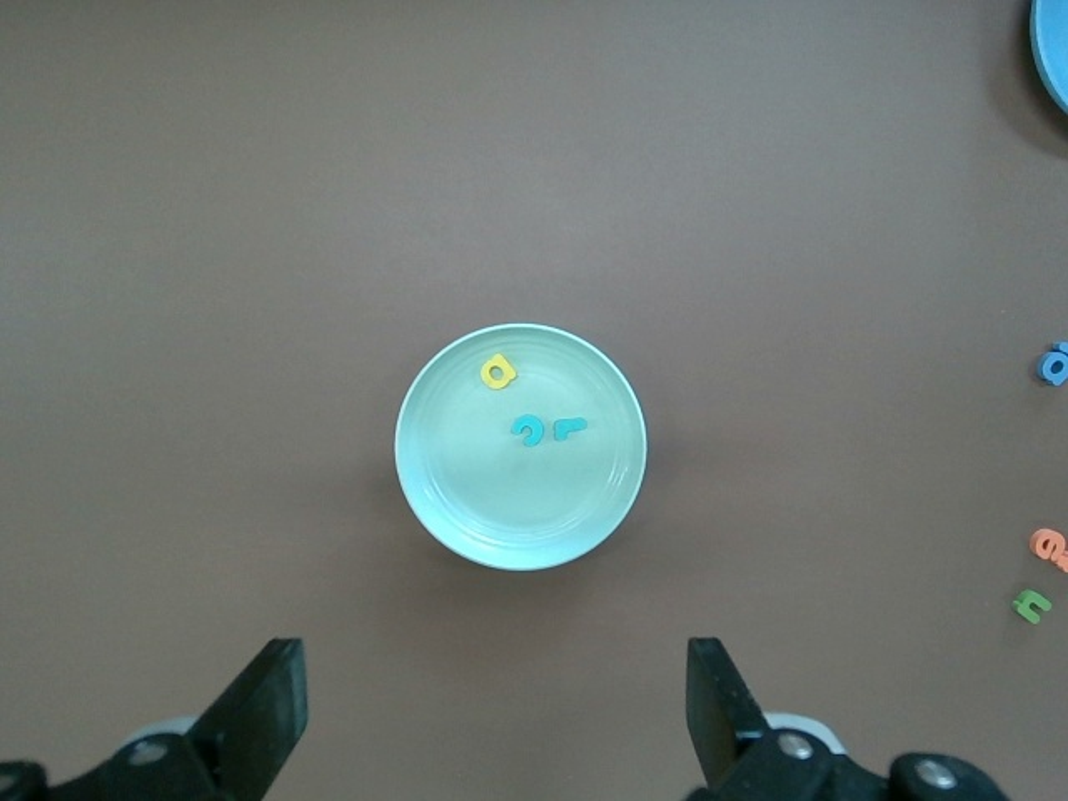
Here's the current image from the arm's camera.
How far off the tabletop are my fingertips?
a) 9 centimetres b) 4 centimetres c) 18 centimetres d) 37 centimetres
d) 37 centimetres
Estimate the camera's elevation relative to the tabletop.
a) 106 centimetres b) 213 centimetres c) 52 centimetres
c) 52 centimetres
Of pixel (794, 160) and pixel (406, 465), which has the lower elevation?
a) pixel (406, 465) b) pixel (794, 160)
b) pixel (794, 160)
